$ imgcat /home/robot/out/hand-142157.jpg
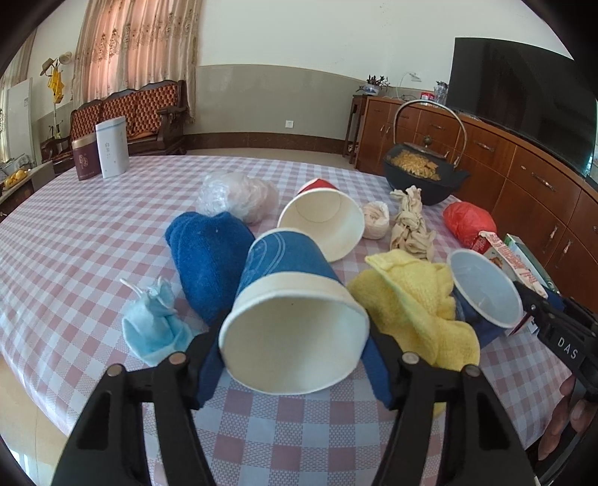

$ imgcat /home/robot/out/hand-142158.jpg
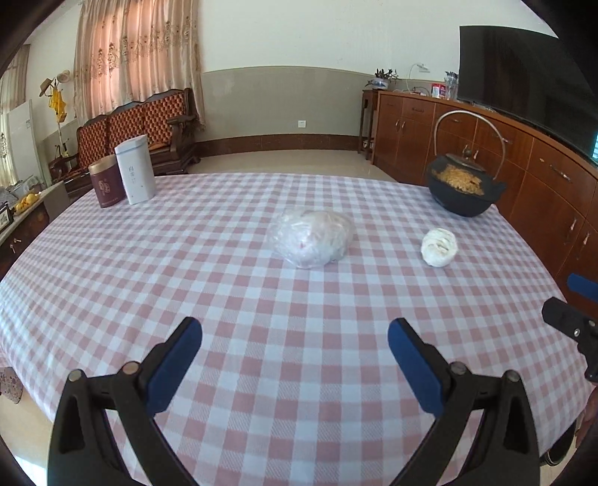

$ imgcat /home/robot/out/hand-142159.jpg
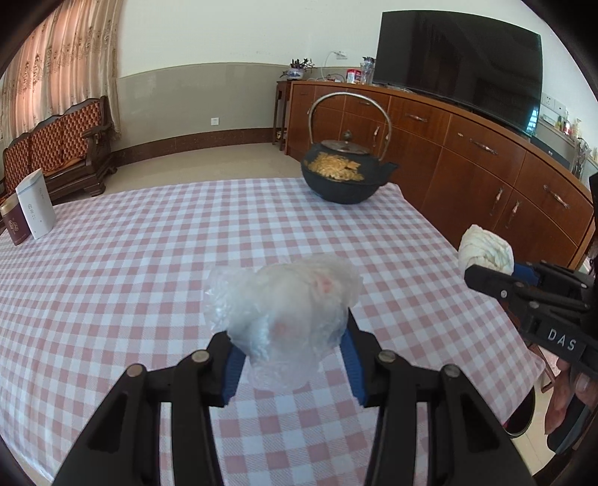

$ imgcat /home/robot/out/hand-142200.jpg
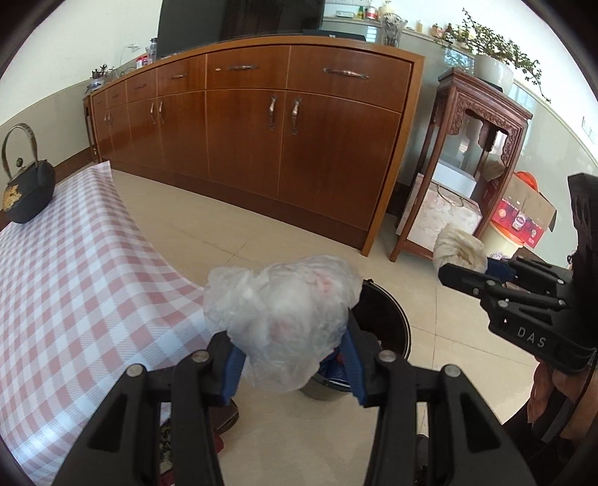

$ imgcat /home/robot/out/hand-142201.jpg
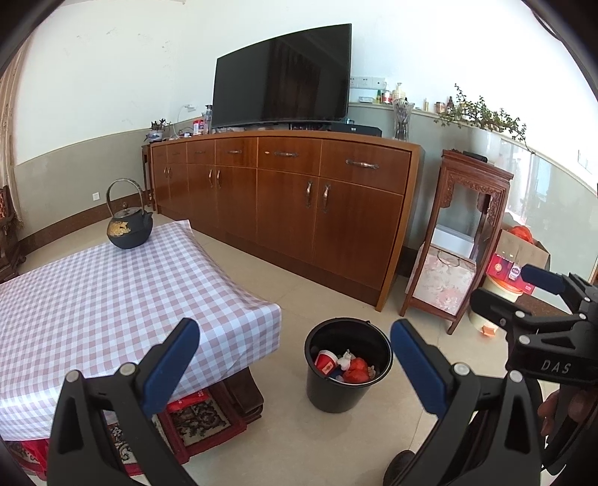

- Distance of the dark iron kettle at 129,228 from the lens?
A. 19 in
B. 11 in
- A. 19 in
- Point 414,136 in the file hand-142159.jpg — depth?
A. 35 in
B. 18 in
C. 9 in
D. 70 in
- A. 35 in
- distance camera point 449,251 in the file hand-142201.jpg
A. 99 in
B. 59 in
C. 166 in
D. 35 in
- D. 35 in
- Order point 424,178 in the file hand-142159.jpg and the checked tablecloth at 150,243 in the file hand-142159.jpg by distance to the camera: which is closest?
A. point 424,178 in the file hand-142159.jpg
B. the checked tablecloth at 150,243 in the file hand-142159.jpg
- B. the checked tablecloth at 150,243 in the file hand-142159.jpg
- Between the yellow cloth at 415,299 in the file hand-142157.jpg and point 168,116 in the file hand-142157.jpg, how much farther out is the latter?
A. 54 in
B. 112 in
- A. 54 in
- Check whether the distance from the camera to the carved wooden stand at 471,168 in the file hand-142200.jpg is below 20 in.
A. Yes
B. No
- B. No
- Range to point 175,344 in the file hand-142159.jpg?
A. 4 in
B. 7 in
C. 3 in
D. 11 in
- B. 7 in
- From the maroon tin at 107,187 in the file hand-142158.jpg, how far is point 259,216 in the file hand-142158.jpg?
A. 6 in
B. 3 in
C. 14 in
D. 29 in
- C. 14 in
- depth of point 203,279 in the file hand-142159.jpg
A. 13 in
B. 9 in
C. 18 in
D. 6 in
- B. 9 in
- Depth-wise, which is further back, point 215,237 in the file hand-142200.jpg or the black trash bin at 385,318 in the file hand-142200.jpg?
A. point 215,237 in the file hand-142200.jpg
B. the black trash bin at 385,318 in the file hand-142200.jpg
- A. point 215,237 in the file hand-142200.jpg
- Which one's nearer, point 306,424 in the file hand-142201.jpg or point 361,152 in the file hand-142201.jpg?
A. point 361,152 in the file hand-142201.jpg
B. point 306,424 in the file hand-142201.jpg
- B. point 306,424 in the file hand-142201.jpg
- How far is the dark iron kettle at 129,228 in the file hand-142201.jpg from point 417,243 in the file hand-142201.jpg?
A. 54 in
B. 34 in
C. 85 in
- A. 54 in
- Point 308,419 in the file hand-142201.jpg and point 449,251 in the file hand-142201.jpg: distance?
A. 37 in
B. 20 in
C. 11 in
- A. 37 in
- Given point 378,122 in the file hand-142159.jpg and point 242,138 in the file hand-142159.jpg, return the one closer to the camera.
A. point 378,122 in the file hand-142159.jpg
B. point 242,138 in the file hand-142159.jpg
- A. point 378,122 in the file hand-142159.jpg
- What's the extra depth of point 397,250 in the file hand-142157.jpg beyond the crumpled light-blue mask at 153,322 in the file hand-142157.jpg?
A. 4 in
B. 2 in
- B. 2 in
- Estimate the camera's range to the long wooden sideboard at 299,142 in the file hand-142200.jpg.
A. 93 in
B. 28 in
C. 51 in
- B. 28 in
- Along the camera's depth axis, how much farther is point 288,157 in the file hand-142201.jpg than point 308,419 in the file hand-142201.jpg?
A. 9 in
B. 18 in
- B. 18 in
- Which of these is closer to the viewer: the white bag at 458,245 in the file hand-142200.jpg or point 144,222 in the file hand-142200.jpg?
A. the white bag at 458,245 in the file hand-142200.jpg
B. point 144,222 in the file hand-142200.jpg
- A. the white bag at 458,245 in the file hand-142200.jpg
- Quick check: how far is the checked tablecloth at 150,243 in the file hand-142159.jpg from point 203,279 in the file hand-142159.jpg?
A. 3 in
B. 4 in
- B. 4 in
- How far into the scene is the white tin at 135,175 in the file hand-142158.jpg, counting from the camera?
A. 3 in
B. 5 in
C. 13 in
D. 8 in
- C. 13 in
